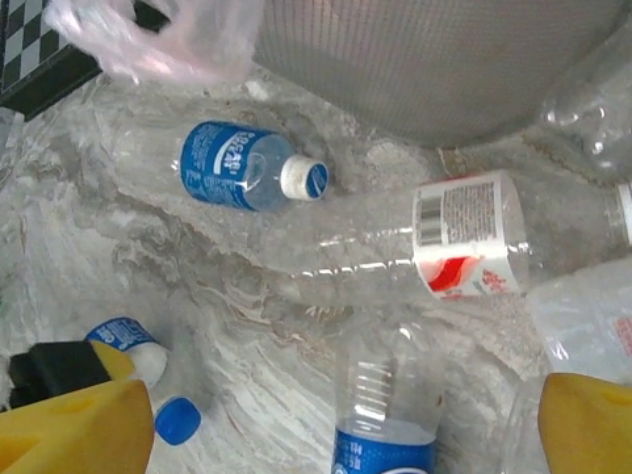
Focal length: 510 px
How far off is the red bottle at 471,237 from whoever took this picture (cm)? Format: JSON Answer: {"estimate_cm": 26}
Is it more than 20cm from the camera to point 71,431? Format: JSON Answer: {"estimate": false}
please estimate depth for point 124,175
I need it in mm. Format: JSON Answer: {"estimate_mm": 537}
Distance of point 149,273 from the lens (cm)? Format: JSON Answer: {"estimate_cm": 49}
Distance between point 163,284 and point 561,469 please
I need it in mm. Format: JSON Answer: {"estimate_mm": 426}
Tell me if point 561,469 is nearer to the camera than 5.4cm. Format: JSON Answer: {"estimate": false}
